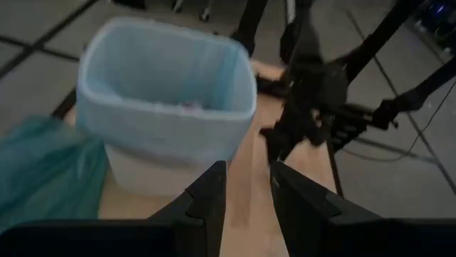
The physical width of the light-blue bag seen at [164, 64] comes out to 0.216 meters.
